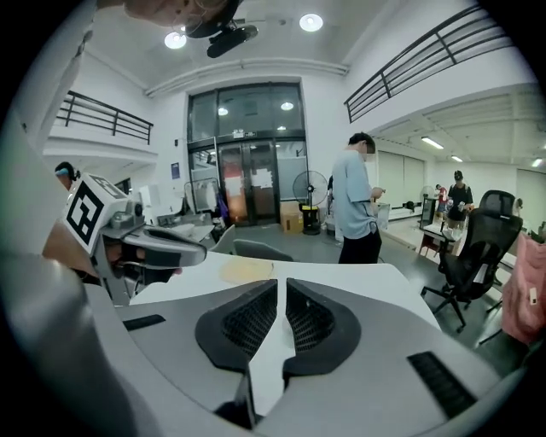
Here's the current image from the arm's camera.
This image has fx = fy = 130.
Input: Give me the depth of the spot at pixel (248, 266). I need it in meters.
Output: Around 0.61 m.
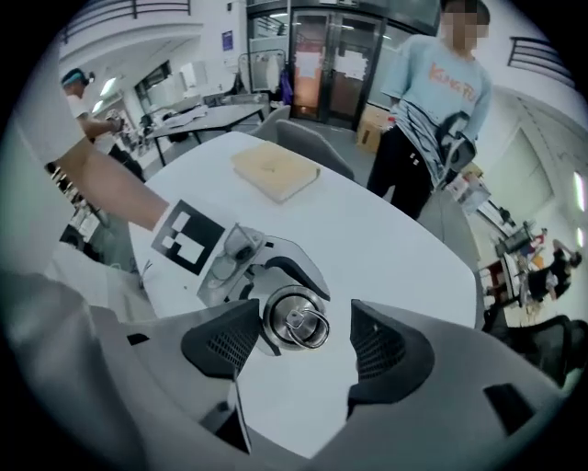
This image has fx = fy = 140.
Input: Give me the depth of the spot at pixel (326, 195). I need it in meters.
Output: Around 0.35 m.
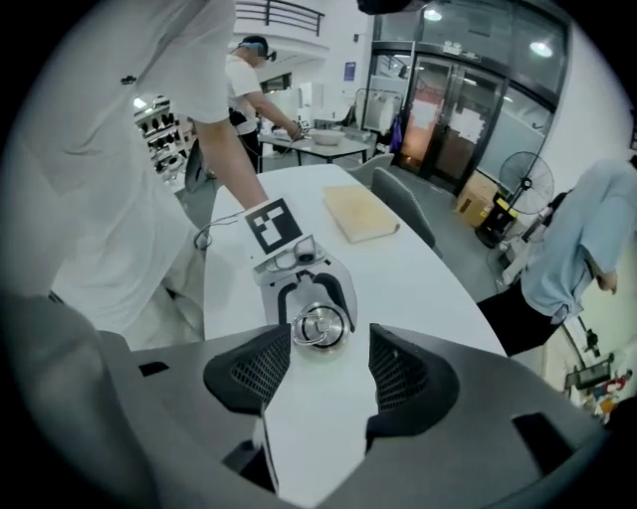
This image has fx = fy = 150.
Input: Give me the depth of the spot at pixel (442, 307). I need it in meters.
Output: Around 0.31 m.
